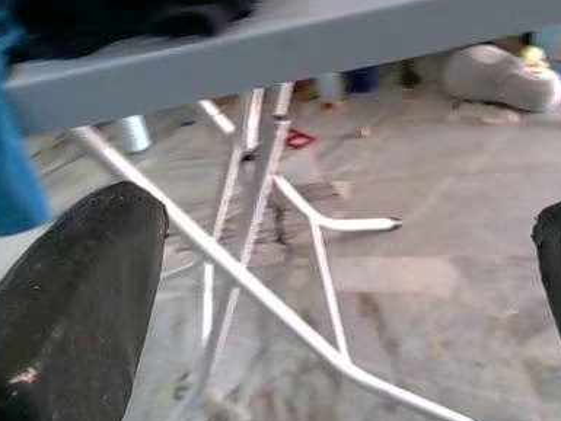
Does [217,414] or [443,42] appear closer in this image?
[443,42]

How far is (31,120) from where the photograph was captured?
0.431 m

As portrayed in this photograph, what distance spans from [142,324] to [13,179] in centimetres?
37.0

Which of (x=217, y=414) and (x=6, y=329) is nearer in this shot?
(x=6, y=329)

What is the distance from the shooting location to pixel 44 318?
0.210ft

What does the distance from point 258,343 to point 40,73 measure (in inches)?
33.75

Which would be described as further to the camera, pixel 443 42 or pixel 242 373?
pixel 242 373

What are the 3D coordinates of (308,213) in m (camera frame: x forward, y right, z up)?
(1.242, 0.059, -0.006)

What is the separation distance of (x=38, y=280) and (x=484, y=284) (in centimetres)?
120.5

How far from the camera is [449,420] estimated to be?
2.968ft

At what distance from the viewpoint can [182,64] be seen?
413mm

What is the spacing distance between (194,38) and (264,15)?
53mm

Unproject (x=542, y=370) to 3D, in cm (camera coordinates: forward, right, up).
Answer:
(99.5, 44.8, -27.3)

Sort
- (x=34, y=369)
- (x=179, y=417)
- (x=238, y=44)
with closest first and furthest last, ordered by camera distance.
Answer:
(x=34, y=369)
(x=238, y=44)
(x=179, y=417)

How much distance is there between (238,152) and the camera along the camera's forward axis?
3.507 feet

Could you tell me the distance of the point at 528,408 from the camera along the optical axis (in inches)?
37.23

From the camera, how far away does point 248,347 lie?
118.5 cm

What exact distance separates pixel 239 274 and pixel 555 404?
56.8 cm

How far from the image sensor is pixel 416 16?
0.406m

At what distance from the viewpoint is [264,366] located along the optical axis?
113.5 cm

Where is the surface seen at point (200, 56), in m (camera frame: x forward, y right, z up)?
(0.409, -0.055, 0.107)

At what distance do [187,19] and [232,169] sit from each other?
70.1 cm

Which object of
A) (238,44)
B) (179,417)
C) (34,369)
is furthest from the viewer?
(179,417)
